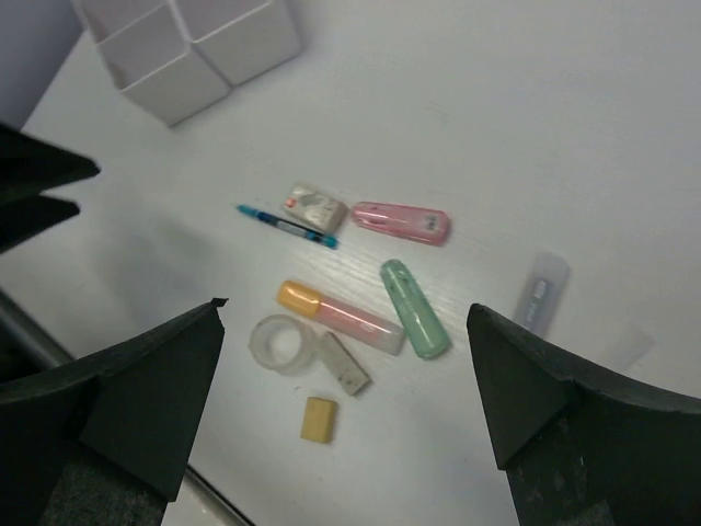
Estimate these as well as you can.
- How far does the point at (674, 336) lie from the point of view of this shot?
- 11.2 in.
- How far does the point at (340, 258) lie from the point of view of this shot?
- 15.0 in.
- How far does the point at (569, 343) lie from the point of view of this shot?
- 12.0 in.
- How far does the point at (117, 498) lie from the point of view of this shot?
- 3.4 in.
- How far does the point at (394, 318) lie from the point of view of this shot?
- 13.8 in.
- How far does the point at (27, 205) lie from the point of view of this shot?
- 13.9 in.
